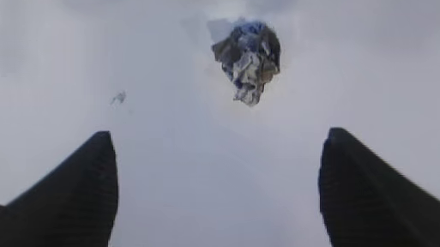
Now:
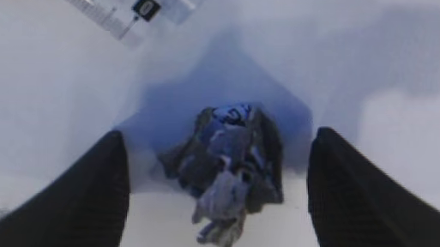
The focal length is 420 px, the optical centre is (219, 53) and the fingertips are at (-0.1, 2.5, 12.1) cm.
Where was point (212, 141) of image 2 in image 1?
[240, 40]
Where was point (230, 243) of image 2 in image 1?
[251, 100]
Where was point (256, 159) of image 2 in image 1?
[265, 49]
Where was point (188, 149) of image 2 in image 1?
[227, 43]
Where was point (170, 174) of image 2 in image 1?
[217, 57]
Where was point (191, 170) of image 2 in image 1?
[229, 54]
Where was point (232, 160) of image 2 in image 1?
[250, 49]
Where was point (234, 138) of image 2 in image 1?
[252, 40]
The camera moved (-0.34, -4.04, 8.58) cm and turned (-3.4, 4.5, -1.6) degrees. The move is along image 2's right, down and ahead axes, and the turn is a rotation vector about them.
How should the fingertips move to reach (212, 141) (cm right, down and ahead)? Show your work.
Match in image 1: (240, 40)
Lens distortion: small
Without the rotation = (240, 40) rotated by (3.4, -4.5, 1.6) degrees = (208, 15)
Disparity in y = 15 − 141 = -126 px
Pixels from centre = 15 − 53 = -38 px
Depth = (focal length × move down − pixels from centre × move ahead) ÷ disparity = (420 × (-4.04) − (-38) × 8.58) ÷ (-126) = (-1696.8 − (-326.04)) ÷ (-126) = -1370.76 ÷ (-126) = 10.9 cm
Right of the camera = (x − centre x) × depth ÷ focal length = (212 − 219) × 10.9 ÷ 420 = -0.2 cm
Down from the camera = (y − centre y) × depth ÷ focal length = (141 − 53) × 10.9 ÷ 420 = 2.3 cm
Offset = (right, down, depth) − fingertips = (-0.2, 2.3, 10.9) − (-0.1, 2.5, 12.1) = (-0.1, -0.2, -1.2) cm
Between the fingers? yes
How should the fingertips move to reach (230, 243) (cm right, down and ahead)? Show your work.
Match in image 1: (251, 100)
Lens distortion: small
Without the rotation = (251, 100) rotated by (3.4, -4.5, 1.6) degrees = (217, 75)
Disparity in y = 75 − 243 = -168 px
Pixels from centre = 75 − 53 = 22 px
Depth = (focal length × move down − pixels from centre × move ahead) ÷ disparity = (420 × (-4.04) − 22 × 8.58) ÷ (-168) = (-1696.8 − 188.76) ÷ (-168) = -1885.56 ÷ (-168) = 11.2 cm
Right of the camera = (x − centre x) × depth ÷ focal length = (230 − 219) × 11.2 ÷ 420 = 0.3 cm
Down from the camera = (y − centre y) × depth ÷ focal length = (243 − 53) × 11.2 ÷ 420 = 5.1 cm
Offset = (right, down, depth) − fingertips = (0.3, 5.1, 11.2) − (-0.1, 2.5, 12.1) = (0.4, 2.6, -0.9) cm
Between the fingers? no
